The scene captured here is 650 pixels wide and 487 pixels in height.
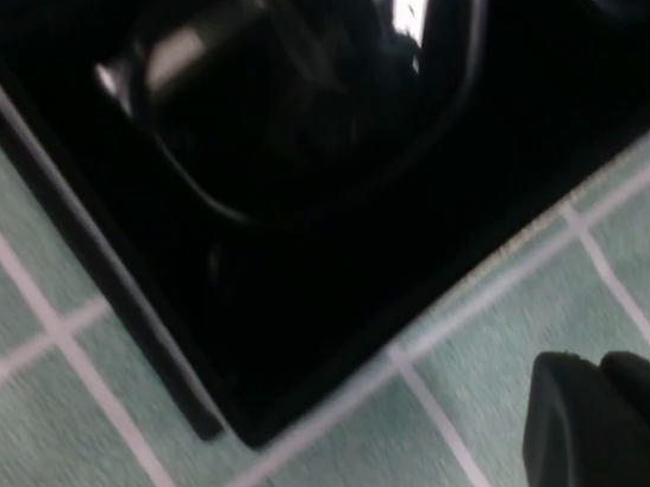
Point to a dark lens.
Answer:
(300, 95)

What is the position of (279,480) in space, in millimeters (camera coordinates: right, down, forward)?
(-8, 43, 130)

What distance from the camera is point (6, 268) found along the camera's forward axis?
0.122 metres

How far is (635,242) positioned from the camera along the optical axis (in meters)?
0.156

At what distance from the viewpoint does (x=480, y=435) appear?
0.142m

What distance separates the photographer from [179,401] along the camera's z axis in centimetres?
12.7

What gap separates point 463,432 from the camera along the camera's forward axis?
14.1 cm

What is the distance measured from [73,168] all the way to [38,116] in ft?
0.034

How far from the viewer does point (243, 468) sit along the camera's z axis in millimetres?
128

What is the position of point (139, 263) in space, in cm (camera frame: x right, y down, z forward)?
(-3.2, 0.4, 12.6)

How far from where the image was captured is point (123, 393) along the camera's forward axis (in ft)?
0.408

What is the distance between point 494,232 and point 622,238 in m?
0.031

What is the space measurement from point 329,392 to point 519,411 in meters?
0.040

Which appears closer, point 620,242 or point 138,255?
point 138,255

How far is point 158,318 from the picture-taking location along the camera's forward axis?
0.416ft

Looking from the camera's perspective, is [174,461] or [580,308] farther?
[580,308]
